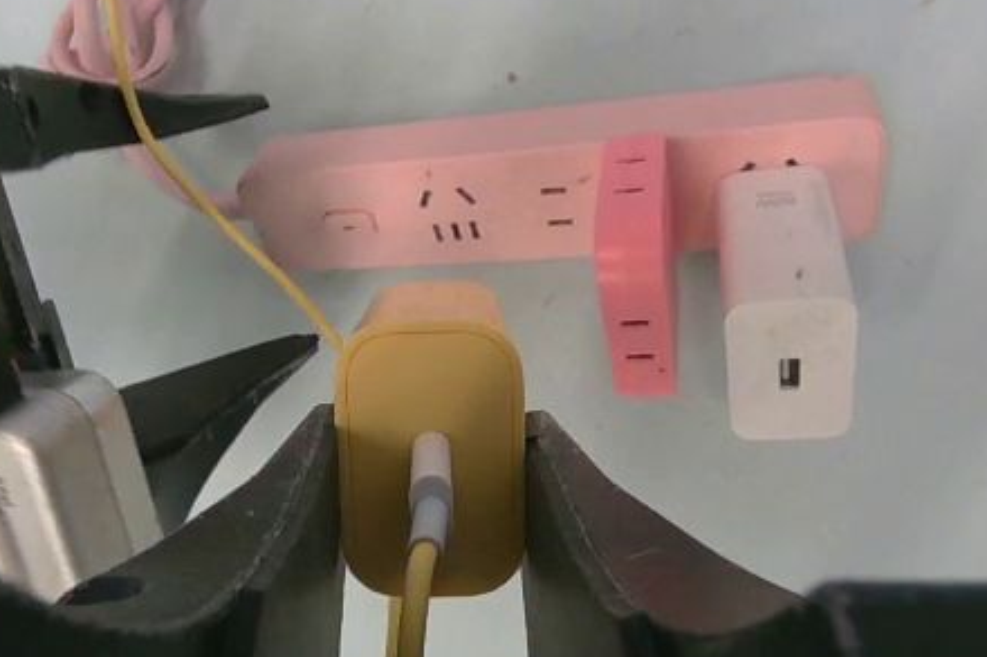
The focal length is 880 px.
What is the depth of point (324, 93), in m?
0.339
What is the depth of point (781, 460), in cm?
28.1
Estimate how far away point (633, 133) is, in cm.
25.5
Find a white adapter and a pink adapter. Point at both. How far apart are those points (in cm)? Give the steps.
White adapter: at (788, 301), depth ≈ 21.3 cm
Pink adapter: at (609, 182), depth ≈ 22.5 cm
Gap in the image plane ≈ 5.2 cm
Depth gap = 22.5 - 21.3 = 1.2 cm
Distance = √(gap in the image plane² + depth gap²) = √(5.2² + 1.2²) = 5.3 cm
